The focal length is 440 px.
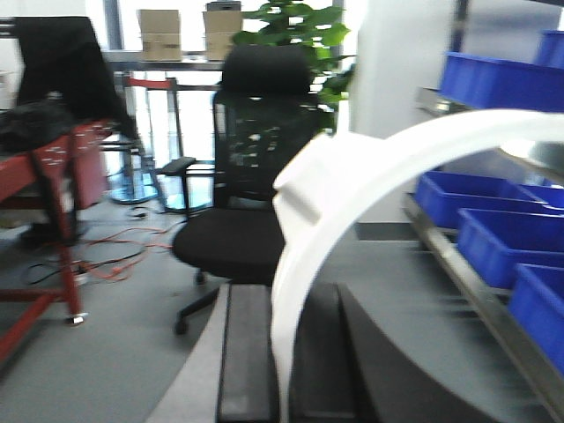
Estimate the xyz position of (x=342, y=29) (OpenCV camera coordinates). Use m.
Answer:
(0.351, -0.957, 2.490)

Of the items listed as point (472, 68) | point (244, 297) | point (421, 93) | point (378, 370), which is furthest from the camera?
point (421, 93)

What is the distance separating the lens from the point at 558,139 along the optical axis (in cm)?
8.1

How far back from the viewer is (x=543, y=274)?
4.094 feet

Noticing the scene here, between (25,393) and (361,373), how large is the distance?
1.741 m

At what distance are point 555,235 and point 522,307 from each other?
0.577 meters

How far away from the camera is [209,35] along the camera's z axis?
100.71 inches

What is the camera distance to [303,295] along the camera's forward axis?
8.5 cm

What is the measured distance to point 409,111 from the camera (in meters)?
2.154

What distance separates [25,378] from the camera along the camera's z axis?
1515 mm

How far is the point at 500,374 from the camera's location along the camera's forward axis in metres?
1.525

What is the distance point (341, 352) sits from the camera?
0.290ft

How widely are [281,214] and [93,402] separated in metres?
1.584

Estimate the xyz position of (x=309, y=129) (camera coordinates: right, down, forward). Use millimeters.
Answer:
(122, -282, 1824)

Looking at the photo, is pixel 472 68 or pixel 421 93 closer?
pixel 472 68

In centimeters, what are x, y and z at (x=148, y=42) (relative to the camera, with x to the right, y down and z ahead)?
(-77.3, -90.4, 255.9)

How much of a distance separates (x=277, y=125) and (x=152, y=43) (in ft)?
3.914

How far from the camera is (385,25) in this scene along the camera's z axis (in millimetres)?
2036

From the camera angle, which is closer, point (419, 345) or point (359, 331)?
point (359, 331)

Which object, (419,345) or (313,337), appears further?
(419,345)

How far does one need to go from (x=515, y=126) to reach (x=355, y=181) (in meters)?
0.030

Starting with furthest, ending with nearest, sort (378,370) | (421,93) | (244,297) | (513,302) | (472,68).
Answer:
(421,93), (472,68), (513,302), (244,297), (378,370)
